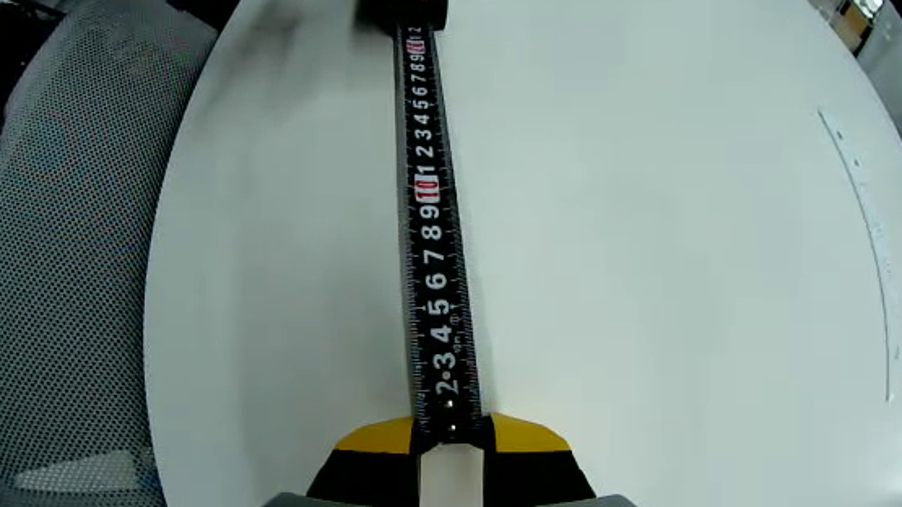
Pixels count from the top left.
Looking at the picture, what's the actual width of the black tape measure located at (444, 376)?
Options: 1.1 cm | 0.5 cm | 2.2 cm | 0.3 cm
2.2 cm
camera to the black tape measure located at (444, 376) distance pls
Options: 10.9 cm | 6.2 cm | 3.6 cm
10.9 cm
